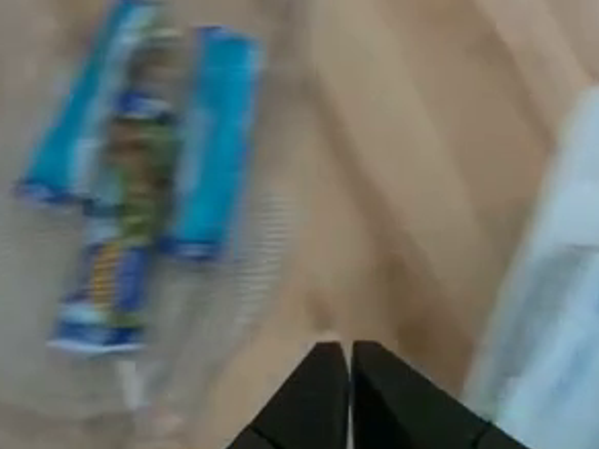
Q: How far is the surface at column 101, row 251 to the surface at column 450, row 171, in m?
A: 0.181
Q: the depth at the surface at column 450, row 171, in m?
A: 0.354
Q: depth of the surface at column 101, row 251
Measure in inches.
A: 12.4
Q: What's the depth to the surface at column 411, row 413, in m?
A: 0.078
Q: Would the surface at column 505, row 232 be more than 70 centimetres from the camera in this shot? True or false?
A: false
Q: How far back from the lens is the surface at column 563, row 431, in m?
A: 0.301
